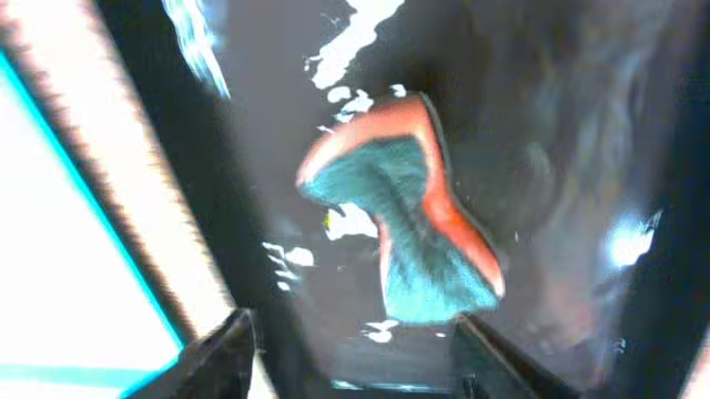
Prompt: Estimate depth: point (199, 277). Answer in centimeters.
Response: 20.6 centimeters.

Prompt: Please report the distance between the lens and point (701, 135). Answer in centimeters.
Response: 12.1 centimeters.

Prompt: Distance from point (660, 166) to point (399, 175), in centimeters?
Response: 9.7 centimeters.

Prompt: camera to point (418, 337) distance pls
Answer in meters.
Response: 0.200 meters.

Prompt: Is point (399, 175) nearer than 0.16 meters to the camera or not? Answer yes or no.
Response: Yes.

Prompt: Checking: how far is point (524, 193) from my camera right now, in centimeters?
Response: 14.3 centimeters.

